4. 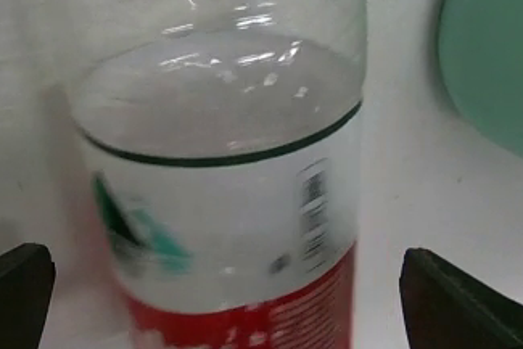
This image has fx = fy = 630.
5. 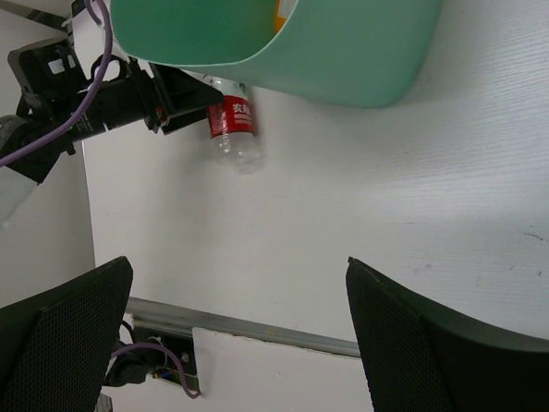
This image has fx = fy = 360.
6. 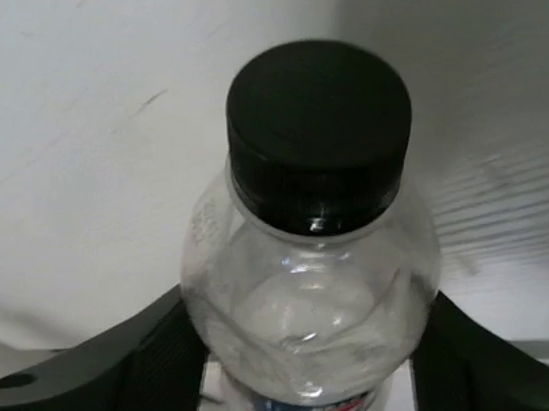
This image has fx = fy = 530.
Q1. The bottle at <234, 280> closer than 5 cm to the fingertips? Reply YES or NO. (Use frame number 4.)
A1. YES

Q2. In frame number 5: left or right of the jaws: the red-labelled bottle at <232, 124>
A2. That's left.

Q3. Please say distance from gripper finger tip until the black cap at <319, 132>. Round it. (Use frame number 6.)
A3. It's 8 cm.

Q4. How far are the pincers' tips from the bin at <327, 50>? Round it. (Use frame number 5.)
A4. I'd put it at 18 cm.

